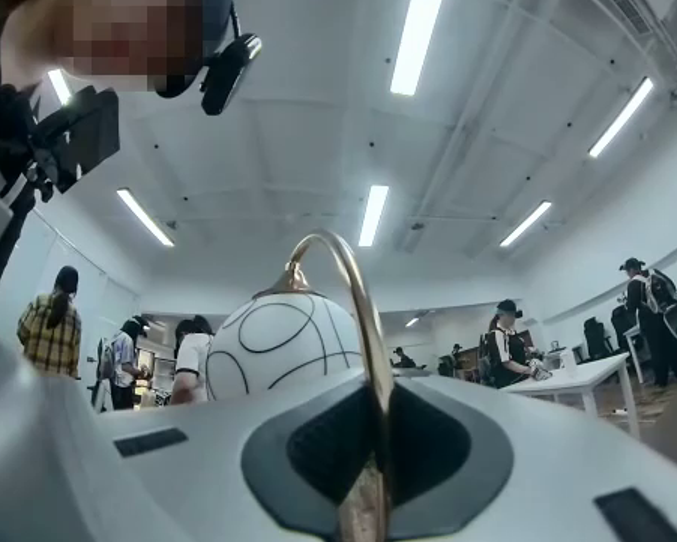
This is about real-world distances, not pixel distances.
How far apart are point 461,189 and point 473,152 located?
0.788m

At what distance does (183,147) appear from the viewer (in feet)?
8.661

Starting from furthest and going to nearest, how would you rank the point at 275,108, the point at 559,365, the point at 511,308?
the point at 559,365, the point at 275,108, the point at 511,308

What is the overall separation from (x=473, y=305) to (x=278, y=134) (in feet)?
14.683

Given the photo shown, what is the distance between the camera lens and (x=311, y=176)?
10.388 feet

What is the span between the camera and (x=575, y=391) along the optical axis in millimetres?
787

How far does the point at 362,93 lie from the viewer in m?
2.007

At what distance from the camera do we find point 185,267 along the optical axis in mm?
4116

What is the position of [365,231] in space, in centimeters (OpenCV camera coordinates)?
(34.2, -50.5, 288.2)

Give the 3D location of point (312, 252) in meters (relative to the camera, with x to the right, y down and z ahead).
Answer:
(-0.489, -0.338, 4.336)

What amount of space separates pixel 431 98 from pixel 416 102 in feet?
0.580

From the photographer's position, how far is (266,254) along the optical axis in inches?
167.73

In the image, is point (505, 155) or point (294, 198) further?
point (294, 198)

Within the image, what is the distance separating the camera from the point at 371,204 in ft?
7.920

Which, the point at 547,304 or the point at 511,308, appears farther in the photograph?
the point at 547,304

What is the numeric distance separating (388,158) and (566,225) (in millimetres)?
3598

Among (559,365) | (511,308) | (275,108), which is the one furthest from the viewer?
(559,365)

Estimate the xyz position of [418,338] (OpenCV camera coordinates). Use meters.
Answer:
(1.979, 1.761, 5.440)

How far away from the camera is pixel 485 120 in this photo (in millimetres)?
1839

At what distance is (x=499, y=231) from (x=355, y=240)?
9.533 feet

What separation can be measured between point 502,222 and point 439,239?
50.24 inches

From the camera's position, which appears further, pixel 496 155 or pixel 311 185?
pixel 311 185

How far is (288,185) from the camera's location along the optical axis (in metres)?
3.312
